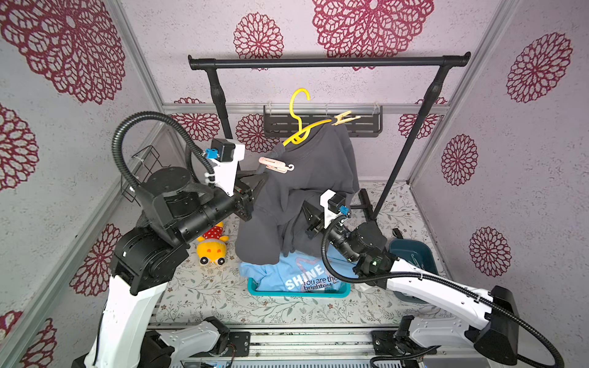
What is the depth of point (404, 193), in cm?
119.1
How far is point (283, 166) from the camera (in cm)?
44.5
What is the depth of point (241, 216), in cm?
41.8
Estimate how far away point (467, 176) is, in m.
0.891
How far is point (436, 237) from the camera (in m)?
1.077
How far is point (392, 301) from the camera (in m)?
0.847
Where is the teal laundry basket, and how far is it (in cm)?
(344, 294), 76.3 cm
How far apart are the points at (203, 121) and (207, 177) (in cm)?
76.2
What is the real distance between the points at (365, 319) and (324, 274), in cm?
23.0
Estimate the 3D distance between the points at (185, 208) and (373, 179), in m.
1.128
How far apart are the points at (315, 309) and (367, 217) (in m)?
0.474
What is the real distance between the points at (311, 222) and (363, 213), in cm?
60.4
